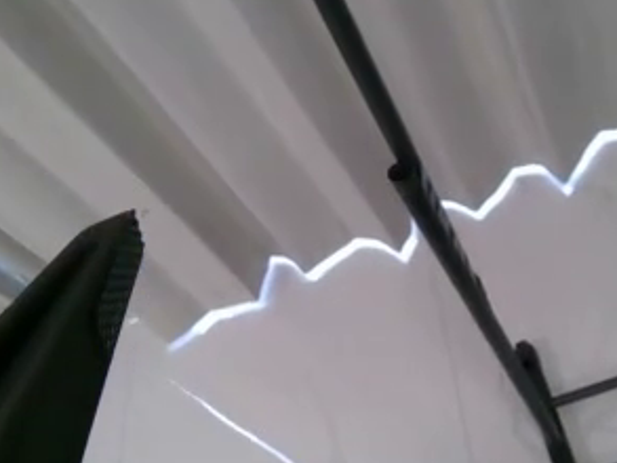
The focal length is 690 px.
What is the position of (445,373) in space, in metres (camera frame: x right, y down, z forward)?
(0.254, 0.263, 1.250)

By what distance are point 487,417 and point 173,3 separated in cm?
83.7

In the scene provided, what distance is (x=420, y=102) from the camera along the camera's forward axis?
3.813ft

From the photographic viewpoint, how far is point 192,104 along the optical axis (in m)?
1.11

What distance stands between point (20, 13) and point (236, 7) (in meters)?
0.30

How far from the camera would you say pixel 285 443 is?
1.31 m

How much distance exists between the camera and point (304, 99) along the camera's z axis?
111.2cm

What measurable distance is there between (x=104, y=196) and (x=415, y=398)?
669mm

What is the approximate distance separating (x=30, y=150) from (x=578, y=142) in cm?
97.9

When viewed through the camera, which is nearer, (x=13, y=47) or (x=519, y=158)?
(x=13, y=47)

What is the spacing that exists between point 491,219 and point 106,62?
0.79 metres

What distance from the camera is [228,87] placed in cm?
109.6

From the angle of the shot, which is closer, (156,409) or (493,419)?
(493,419)

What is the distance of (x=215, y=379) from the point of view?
1458mm

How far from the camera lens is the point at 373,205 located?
1344 mm

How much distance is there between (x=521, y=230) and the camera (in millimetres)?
1340

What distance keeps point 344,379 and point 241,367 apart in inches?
9.47

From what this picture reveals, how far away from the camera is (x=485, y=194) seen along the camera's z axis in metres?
1.38

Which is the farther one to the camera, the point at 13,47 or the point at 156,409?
the point at 156,409

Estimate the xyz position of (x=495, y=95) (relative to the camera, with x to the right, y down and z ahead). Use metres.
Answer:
(0.324, -0.234, 1.172)

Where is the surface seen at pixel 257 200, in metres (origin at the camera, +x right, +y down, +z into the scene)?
(-0.092, -0.057, 1.301)
